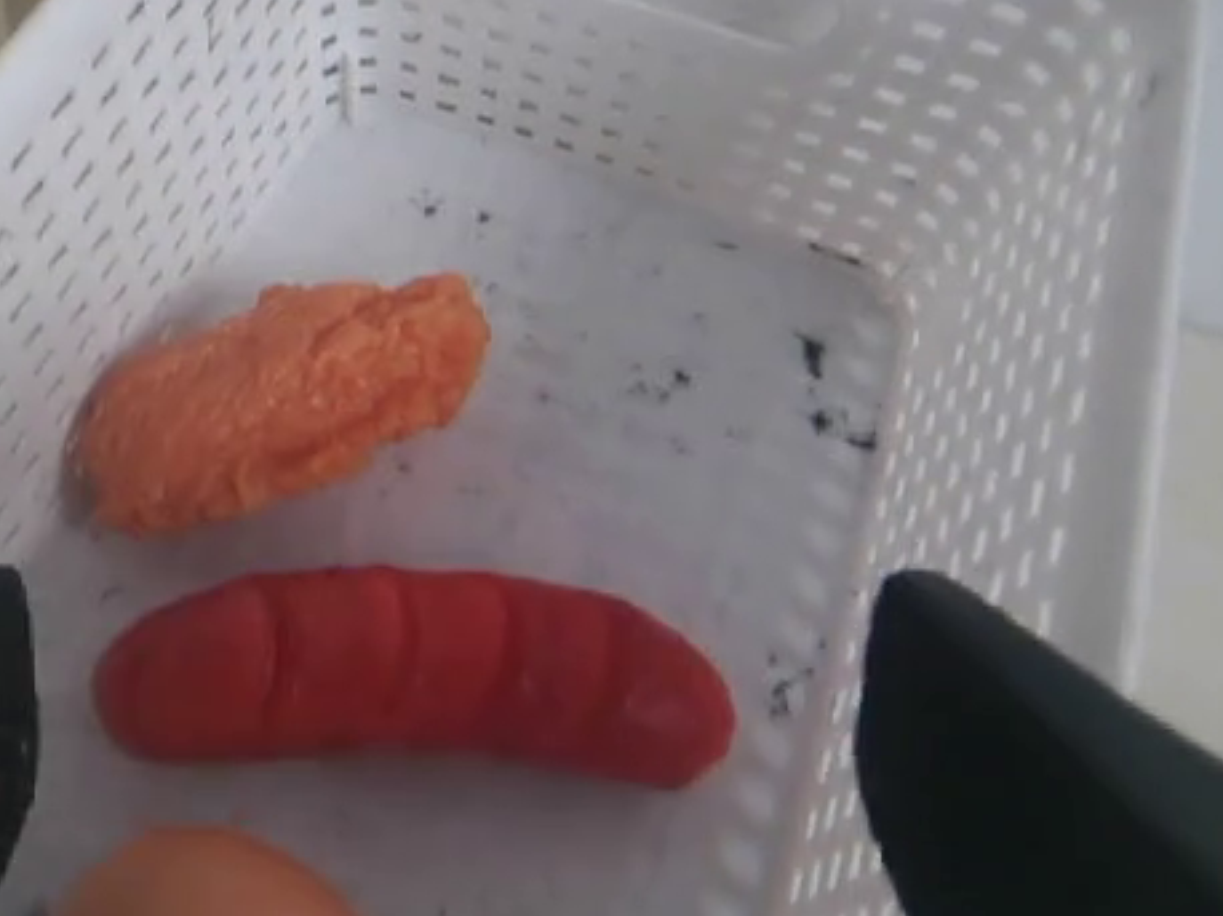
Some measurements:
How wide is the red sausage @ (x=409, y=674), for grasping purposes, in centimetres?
2.6 centimetres
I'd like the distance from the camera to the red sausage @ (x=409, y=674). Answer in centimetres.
18.7 centimetres
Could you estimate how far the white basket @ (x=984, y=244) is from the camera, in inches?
9.0 inches
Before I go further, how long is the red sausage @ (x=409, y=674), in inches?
3.7 inches
